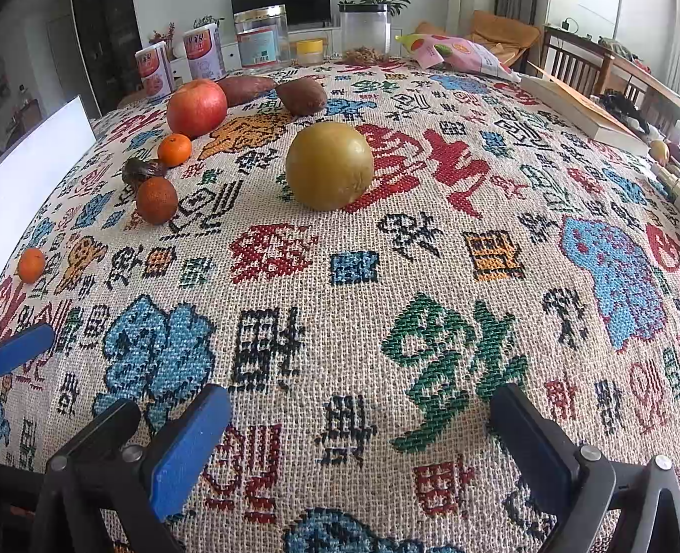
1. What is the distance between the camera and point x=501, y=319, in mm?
121 mm.
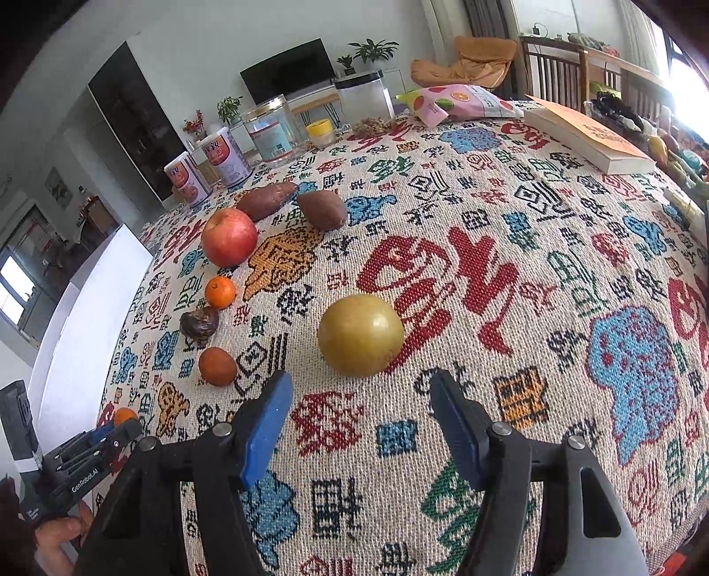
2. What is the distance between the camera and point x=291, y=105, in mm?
2075 mm.
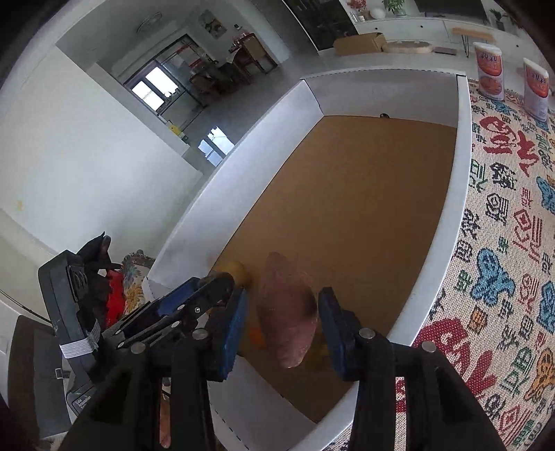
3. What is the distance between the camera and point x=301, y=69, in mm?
2253 mm.
